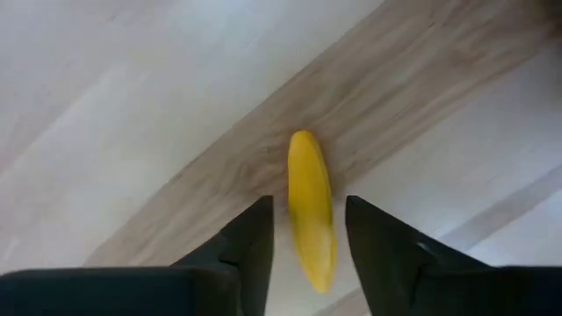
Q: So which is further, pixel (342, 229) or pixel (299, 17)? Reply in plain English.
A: Of pixel (342, 229) and pixel (299, 17), the more remote from the camera is pixel (342, 229).
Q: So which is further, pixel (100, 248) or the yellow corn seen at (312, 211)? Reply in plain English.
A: Of pixel (100, 248) and the yellow corn seen at (312, 211), the more remote from the camera is pixel (100, 248).
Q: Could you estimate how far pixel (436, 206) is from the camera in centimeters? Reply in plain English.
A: In this image, the depth of pixel (436, 206) is roughly 11.5cm.
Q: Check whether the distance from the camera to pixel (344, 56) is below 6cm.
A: Nope
